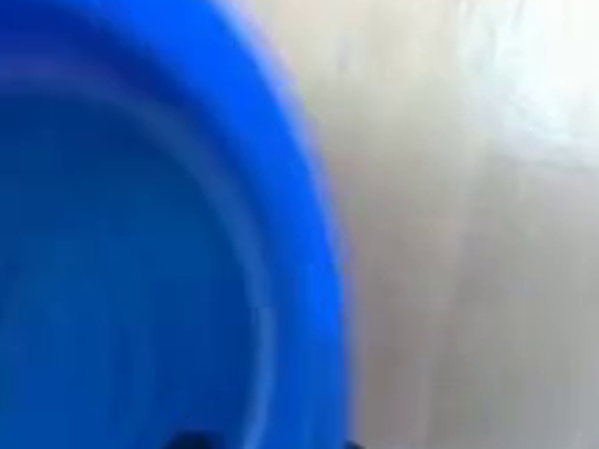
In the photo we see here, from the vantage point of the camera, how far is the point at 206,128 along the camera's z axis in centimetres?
11.8

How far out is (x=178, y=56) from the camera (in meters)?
0.109

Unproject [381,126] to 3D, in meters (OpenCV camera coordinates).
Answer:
(0.010, -0.013, 0.123)

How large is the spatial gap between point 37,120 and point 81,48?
0.014m

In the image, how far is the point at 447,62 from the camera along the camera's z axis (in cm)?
12.3

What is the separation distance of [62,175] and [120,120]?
0.47 inches

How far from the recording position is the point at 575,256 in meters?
0.118

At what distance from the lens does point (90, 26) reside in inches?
4.57

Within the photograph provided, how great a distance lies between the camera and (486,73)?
122 millimetres

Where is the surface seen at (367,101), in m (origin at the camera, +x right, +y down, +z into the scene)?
(0.009, -0.016, 0.124)

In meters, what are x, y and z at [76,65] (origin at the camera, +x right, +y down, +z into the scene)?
(-0.031, -0.022, 0.123)

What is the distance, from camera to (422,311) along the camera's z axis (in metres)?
0.120

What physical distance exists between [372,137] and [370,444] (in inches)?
1.61

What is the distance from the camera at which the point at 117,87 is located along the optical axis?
0.405ft

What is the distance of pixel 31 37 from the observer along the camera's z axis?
120 millimetres

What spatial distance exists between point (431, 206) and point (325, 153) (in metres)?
0.016

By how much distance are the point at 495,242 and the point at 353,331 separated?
0.84 inches
